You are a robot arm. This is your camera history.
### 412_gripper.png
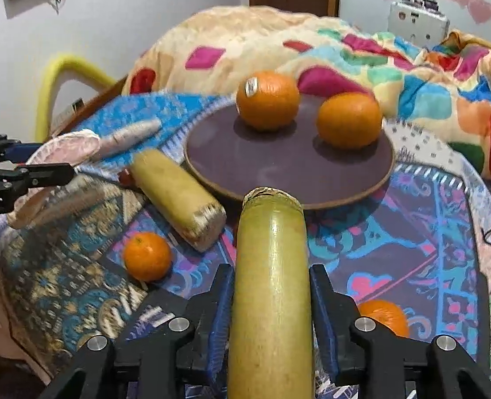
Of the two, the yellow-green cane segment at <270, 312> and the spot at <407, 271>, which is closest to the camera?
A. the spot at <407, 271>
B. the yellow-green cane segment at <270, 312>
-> B.
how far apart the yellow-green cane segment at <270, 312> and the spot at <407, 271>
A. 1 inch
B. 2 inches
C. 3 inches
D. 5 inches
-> D.
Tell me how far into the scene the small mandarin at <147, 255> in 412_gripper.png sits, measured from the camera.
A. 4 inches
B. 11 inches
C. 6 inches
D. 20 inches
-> C.
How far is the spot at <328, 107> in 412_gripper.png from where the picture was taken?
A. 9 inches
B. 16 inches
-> A.
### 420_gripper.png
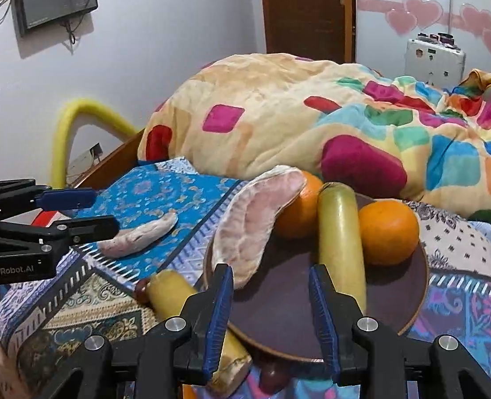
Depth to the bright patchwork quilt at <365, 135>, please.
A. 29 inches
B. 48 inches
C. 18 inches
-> C.
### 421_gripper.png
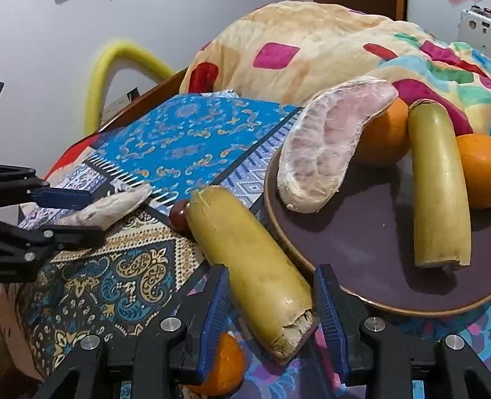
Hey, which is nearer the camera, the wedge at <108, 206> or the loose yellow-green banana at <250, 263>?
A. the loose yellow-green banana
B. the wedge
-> A.
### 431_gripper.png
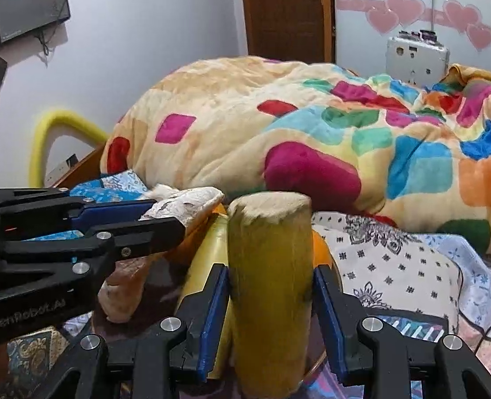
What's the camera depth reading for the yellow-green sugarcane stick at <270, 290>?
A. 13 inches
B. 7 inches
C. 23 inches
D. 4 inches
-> D.
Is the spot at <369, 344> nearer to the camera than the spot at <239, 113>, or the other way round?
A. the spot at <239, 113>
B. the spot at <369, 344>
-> B.
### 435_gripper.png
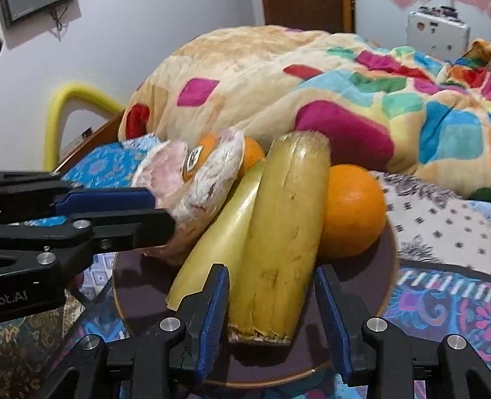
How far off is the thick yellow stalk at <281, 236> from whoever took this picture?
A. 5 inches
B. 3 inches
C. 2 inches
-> A.
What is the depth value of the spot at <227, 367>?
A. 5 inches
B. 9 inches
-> A.
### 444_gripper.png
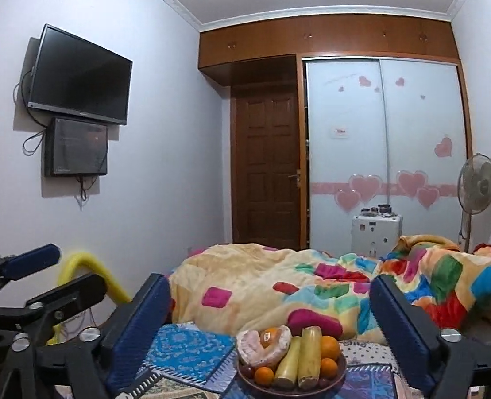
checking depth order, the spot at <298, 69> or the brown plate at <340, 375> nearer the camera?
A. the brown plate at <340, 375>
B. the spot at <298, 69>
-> A.
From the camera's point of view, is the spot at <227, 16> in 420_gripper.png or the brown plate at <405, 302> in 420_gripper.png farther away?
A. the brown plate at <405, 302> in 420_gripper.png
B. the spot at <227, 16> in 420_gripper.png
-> B.
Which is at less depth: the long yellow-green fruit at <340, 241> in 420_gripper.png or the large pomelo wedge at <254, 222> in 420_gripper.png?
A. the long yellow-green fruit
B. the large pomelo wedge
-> A.
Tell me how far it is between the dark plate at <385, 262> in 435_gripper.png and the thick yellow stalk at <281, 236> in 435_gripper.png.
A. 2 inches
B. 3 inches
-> B.
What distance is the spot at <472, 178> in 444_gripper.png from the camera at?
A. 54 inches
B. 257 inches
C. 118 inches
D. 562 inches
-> A.
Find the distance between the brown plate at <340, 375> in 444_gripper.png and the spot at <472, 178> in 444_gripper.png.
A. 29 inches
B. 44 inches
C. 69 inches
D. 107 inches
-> C.
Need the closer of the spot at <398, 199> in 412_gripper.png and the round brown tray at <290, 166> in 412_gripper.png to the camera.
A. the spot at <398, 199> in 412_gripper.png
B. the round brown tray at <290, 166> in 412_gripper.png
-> A.
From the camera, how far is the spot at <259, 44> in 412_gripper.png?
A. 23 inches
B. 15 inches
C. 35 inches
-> A.
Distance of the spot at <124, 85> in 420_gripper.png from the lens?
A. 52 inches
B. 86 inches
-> A.
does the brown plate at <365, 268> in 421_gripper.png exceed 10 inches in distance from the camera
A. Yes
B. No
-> B.
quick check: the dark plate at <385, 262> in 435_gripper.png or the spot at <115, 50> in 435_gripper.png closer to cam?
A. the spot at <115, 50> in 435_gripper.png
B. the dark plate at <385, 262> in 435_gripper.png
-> B.
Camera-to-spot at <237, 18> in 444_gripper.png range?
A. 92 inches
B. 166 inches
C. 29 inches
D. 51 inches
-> A.
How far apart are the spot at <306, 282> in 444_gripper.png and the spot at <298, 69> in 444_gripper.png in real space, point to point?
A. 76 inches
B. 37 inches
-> A.
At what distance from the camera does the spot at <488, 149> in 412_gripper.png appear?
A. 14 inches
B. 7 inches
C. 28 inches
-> A.
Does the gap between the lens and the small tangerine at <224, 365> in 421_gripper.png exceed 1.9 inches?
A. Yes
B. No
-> A.
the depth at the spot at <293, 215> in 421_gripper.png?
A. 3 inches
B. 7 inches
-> B.
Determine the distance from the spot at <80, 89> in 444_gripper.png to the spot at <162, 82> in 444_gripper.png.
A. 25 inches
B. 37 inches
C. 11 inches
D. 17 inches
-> B.
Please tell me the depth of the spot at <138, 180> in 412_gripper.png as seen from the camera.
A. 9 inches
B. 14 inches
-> A.
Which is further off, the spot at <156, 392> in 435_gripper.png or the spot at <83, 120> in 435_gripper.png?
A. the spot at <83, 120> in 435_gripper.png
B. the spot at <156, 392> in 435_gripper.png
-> A.
